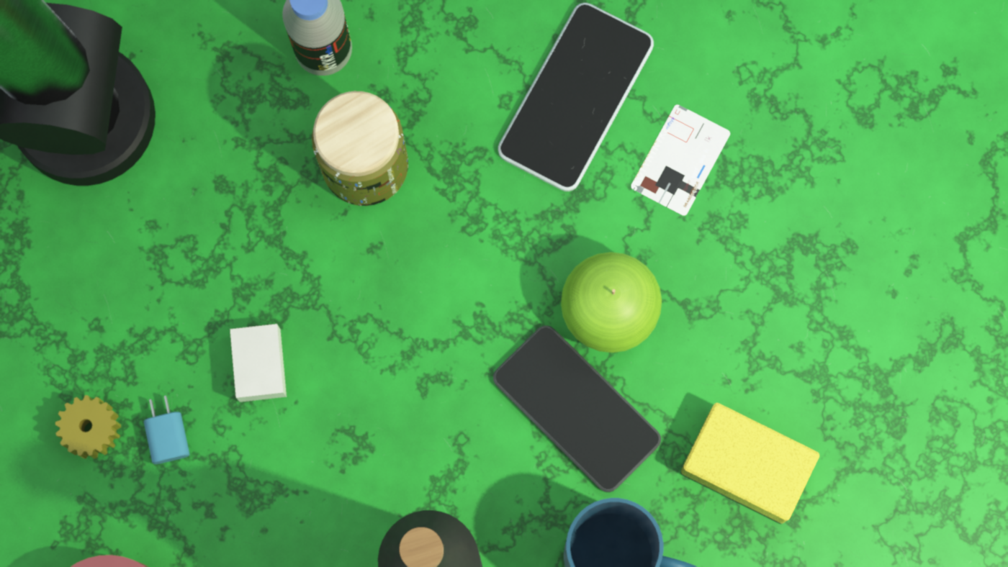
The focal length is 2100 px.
Q: Give me the depth of the card near 680,160. A rough figure will do.
A: ~1.8 m
Q: dist the jar near 360,148 to the sponge near 749,463? A rough figure will do.
A: ~0.4 m
Q: Tell me the distance between the camera and the gear near 78,422. A rough figure will do.
A: ~1.8 m
Q: Next, the distance between the gear near 78,422 and the spot at pixel 471,234. A rough figure will do.
A: ~0.4 m
Q: The jar near 360,148 — depth? A rough figure will do.
A: ~1.7 m
Q: distance camera the spot at pixel 590,327
A rough figure will do.
A: ~1.7 m
